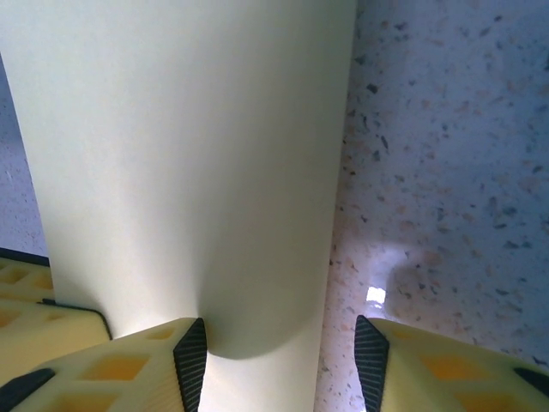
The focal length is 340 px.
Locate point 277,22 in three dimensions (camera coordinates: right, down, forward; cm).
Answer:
(0.0, -3.9, 6.9)

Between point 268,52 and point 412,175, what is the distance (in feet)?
0.146

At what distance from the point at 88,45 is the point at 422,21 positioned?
0.252 ft

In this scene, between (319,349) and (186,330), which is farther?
(319,349)

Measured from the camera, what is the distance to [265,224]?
0.087 metres

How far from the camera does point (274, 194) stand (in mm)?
84

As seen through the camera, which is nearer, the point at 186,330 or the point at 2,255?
the point at 186,330

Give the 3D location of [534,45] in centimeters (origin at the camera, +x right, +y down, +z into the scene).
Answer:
(4.8, -3.1, 6.2)

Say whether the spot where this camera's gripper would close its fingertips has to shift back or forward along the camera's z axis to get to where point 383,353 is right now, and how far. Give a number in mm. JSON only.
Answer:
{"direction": "back", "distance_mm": 22}

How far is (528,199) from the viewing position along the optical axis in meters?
0.069

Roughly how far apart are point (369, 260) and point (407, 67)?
0.052 metres

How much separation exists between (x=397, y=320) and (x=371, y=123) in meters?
0.057

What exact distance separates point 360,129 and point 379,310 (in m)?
0.053

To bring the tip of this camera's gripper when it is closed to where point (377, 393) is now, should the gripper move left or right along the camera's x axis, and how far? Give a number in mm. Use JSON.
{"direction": "right", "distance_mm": 22}

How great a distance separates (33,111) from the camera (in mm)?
90

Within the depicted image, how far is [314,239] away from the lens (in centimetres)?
9.0

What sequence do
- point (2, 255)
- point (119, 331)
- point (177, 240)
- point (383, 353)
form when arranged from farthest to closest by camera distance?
point (2, 255), point (119, 331), point (177, 240), point (383, 353)

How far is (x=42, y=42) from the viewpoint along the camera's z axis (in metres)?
0.082

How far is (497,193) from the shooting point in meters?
0.073

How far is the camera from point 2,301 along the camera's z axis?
4.34 inches

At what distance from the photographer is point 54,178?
98 mm

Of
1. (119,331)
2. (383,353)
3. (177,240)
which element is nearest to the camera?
(383,353)

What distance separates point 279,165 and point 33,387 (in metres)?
0.064

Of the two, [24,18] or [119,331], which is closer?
[24,18]

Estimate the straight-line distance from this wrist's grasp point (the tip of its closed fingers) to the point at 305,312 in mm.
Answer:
10

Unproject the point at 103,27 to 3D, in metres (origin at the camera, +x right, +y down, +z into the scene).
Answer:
(-0.040, -0.042, 0.077)

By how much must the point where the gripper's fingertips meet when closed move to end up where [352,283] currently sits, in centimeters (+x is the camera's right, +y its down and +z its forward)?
(2.2, -1.2, 1.1)
